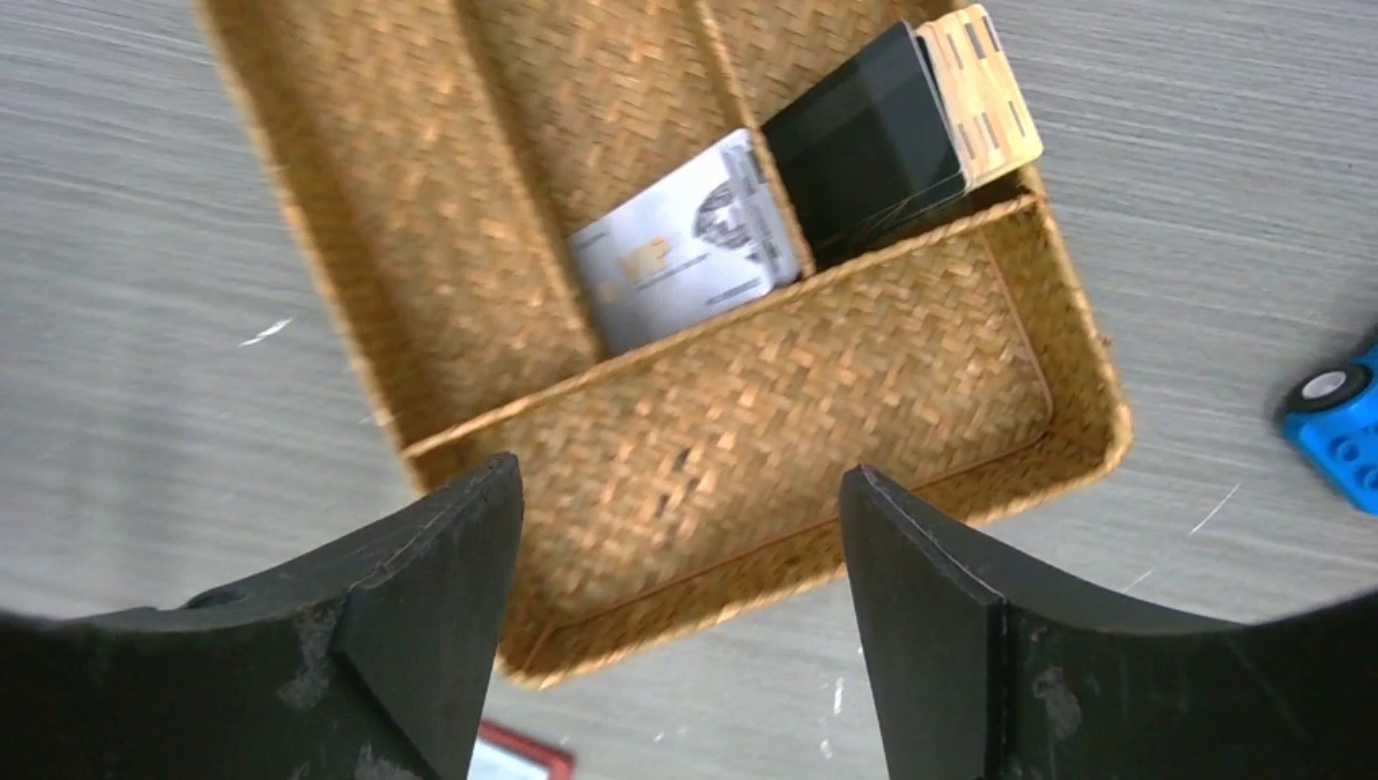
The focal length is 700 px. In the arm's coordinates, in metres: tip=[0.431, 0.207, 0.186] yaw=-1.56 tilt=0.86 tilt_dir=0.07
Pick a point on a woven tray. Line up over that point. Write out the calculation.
Woven tray: pixel (467, 121)
Spot straight below the gripper: (711, 423)
Gap right in the picture ≈ -0.107 m
Gap up in the picture ≈ 0.132 m
Picture right, in the arm's axes = (cos(yaw), sin(yaw)) = (cos(-1.56), sin(-1.56)) = (0.011, -1.000)
Picture up, in the arm's axes = (-sin(yaw), cos(yaw)) = (1.000, 0.011)
Move = gap right · picture right + gap up · picture up = -0.107 · (0.011, -1.000) + 0.132 · (1.000, 0.011) = (0.131, 0.108) m
New position = tip + move = (0.431, 0.207) + (0.131, 0.108) = (0.562, 0.315) m
Length of the move = √(0.131² + 0.108²) = 0.170 m
Lined up before the move (within 0.02 m)? 0.170 ≥ 0.02, so no
